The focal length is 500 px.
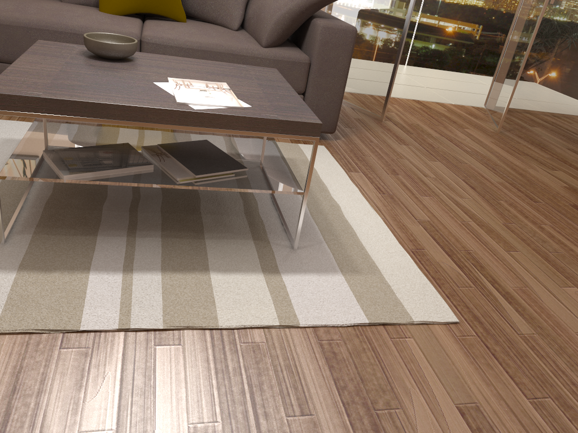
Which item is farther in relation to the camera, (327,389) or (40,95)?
(40,95)

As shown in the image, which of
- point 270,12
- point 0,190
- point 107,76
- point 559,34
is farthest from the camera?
point 559,34

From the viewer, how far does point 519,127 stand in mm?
4745

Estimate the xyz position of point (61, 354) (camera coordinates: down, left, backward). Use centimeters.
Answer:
(39, 64, -140)

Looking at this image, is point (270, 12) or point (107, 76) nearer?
point (107, 76)

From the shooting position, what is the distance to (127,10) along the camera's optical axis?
319 cm

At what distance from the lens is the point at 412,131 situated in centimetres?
401

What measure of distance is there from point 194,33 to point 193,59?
731 millimetres

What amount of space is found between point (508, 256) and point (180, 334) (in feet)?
5.29

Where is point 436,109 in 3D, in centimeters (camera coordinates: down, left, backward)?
(-105, -143, -487)

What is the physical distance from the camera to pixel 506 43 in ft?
16.3

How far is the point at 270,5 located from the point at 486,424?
262 centimetres

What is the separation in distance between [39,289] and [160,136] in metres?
0.90

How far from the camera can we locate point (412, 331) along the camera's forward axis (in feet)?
5.73

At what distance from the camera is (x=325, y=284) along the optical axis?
190cm

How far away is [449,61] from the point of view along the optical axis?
838 cm

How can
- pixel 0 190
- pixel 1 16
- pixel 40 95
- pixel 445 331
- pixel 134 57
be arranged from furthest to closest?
pixel 1 16 > pixel 134 57 > pixel 0 190 > pixel 445 331 > pixel 40 95

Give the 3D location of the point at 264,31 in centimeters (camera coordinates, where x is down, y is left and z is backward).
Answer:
(-113, 15, -306)

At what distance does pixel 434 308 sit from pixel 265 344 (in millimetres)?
693

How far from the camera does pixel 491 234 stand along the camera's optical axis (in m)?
2.55

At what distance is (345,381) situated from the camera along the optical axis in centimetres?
149

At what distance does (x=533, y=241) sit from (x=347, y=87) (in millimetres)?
2327

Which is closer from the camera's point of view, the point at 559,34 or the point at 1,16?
the point at 1,16
